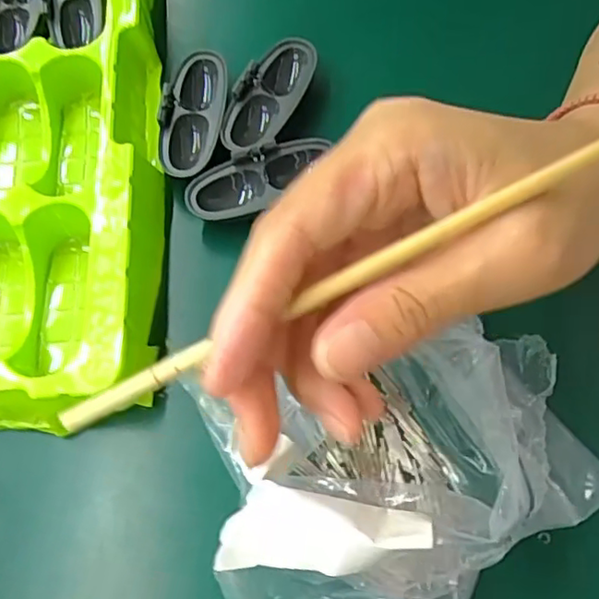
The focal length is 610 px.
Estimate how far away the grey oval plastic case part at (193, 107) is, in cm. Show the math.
Endpoints: (202, 51), (182, 178)
Real size ≈ 5.8 cm
Size in pixels = √((202 − 182)² + (178 − 51)²) = 129 px
Distance from the camera = focal length × real size ÷ size in pixels = 610 × 5.8 ÷ 129 = 27.4 cm
